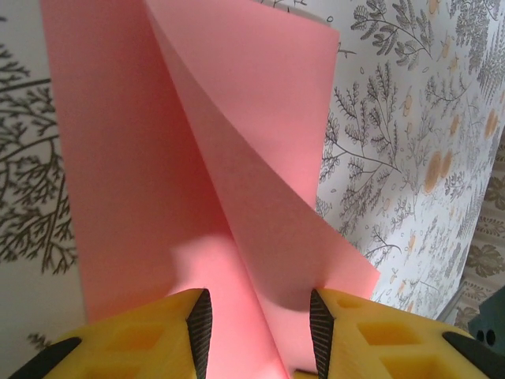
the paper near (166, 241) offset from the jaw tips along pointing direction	0.8 centimetres.
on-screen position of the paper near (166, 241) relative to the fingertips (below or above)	Above.
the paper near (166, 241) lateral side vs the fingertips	Left.
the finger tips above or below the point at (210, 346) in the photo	Above.
